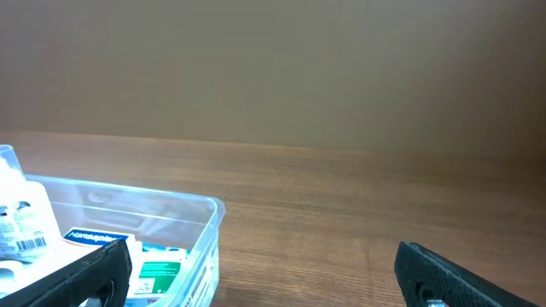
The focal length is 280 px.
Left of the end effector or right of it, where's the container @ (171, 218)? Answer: Left
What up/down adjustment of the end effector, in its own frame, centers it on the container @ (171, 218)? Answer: Down: 12.0 cm
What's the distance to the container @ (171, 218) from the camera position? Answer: About 30.2 cm
